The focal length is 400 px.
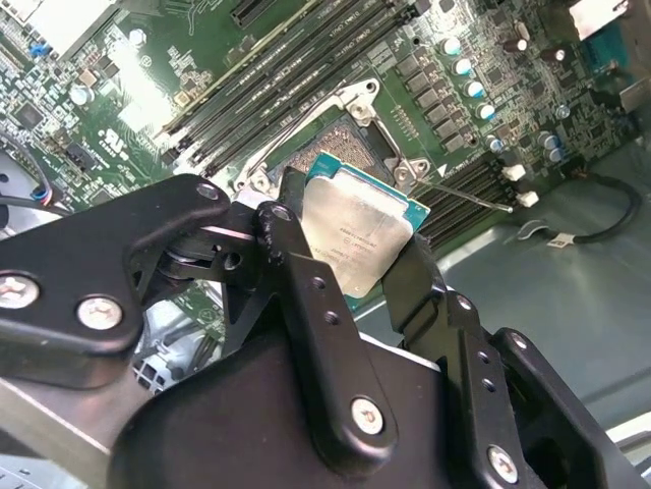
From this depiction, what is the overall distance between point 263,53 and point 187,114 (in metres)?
0.054

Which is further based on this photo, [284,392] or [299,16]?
[299,16]

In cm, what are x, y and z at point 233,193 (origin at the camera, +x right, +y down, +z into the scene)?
(-5.6, -3.1, 25.0)

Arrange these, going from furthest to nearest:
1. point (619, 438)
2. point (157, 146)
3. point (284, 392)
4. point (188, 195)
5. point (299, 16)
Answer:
point (157, 146)
point (299, 16)
point (619, 438)
point (188, 195)
point (284, 392)

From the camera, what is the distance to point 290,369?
0.233 ft

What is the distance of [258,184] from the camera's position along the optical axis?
0.786 feet

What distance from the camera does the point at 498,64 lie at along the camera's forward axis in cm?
22.0

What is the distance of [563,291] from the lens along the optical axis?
0.202 metres

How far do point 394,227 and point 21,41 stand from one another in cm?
21.7

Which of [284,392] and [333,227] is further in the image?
[333,227]

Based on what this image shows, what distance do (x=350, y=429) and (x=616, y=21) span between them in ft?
0.800

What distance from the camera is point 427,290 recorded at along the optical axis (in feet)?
0.411

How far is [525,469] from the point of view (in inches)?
2.71

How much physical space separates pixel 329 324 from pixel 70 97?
22.4cm

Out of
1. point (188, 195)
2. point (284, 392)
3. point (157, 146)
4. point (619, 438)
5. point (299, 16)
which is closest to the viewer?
point (284, 392)

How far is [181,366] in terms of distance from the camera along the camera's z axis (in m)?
0.337

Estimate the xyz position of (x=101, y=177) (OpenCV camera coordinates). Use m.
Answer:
(-0.135, -0.039, 0.242)

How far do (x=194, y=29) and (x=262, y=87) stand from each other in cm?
4.4

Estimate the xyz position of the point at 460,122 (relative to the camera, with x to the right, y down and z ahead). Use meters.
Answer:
(0.079, -0.070, 0.233)

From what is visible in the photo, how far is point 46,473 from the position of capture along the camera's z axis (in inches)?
9.53

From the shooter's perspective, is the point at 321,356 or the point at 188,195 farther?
the point at 188,195

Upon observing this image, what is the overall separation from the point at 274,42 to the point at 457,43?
9.6 centimetres

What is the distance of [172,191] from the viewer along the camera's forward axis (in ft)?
0.318
